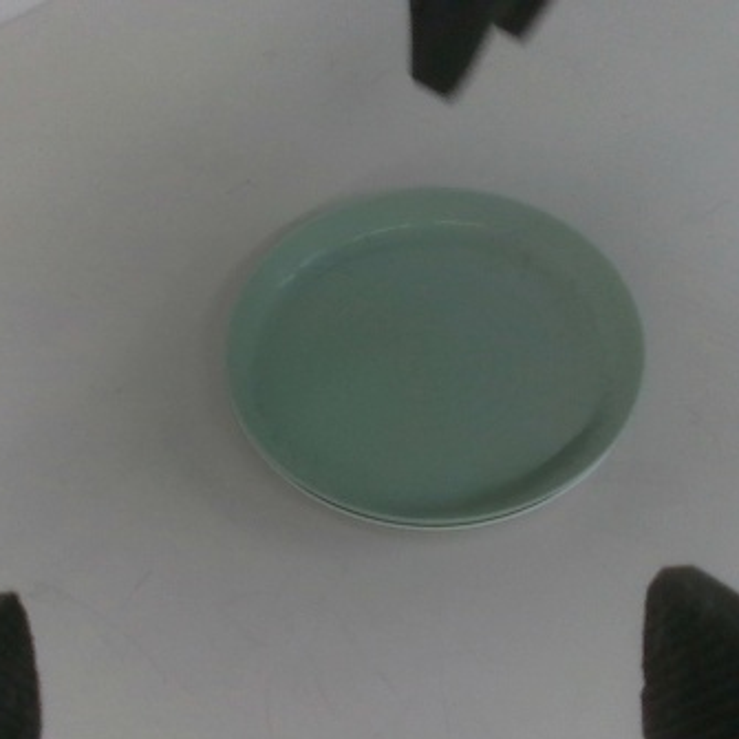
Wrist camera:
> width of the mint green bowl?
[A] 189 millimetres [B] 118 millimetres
[A] 189 millimetres
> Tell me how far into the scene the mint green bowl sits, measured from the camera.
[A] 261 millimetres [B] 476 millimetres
[B] 476 millimetres
